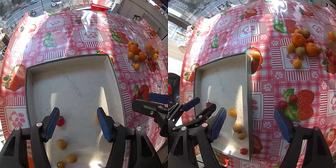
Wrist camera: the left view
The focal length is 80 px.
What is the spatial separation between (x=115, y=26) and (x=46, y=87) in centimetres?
39.7

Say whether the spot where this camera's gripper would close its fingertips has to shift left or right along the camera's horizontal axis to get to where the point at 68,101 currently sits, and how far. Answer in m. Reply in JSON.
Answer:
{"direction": "left", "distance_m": 0.025}

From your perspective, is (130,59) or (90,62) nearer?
(90,62)

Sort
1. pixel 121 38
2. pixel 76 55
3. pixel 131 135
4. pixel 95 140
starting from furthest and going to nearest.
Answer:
1. pixel 121 38
2. pixel 76 55
3. pixel 95 140
4. pixel 131 135

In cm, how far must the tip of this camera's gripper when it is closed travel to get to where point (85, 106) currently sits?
5.4

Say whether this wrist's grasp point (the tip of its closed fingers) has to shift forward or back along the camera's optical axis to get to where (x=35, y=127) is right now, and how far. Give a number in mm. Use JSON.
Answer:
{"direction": "back", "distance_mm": 67}

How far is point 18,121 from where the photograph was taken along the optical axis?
0.14m

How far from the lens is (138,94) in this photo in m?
0.19

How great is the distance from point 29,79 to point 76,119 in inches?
6.08

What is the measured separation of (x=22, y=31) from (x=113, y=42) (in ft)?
1.22

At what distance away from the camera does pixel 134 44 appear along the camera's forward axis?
24.8 centimetres

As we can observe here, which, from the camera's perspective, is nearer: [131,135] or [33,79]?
[131,135]

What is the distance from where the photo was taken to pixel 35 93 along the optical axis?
17.5cm

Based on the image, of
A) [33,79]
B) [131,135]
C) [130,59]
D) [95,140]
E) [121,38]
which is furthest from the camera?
[121,38]

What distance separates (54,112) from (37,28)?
0.36 metres

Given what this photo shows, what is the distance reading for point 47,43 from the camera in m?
0.22

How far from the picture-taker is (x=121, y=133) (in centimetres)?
5.9

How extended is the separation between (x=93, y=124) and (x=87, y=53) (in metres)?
0.19

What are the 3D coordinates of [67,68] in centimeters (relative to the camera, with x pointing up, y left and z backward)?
(3.9, 4.0, -19.8)

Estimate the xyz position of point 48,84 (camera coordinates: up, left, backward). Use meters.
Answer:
(0.000, 0.088, -0.184)

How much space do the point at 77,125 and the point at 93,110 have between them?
0.05 metres

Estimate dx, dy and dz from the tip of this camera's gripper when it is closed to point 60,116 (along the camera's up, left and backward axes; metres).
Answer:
(-0.031, 0.041, -0.033)

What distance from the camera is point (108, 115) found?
0.18 metres

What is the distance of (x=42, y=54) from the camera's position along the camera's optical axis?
211mm

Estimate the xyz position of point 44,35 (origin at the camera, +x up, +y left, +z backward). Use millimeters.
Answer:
(187, 142, -234)

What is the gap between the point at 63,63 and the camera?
18.4cm

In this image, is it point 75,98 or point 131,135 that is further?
point 75,98
